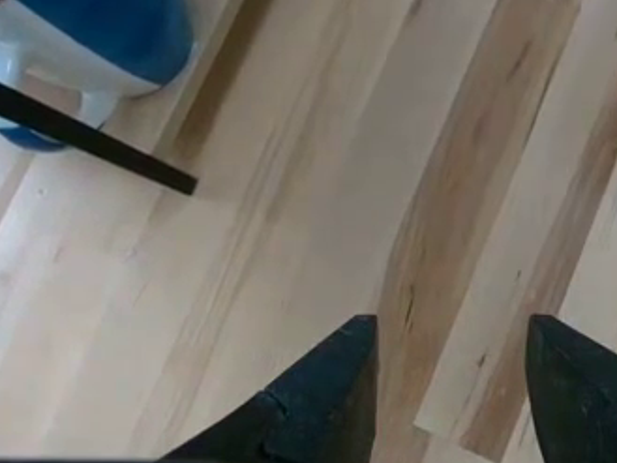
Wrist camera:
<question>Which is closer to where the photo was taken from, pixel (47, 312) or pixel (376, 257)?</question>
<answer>Pixel (376, 257)</answer>
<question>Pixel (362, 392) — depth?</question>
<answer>Approx. 84 mm</answer>
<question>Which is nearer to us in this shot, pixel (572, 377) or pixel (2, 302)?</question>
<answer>Pixel (572, 377)</answer>
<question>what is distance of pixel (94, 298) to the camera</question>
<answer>Approx. 355 mm</answer>
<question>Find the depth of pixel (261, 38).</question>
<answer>Approx. 358 mm</answer>
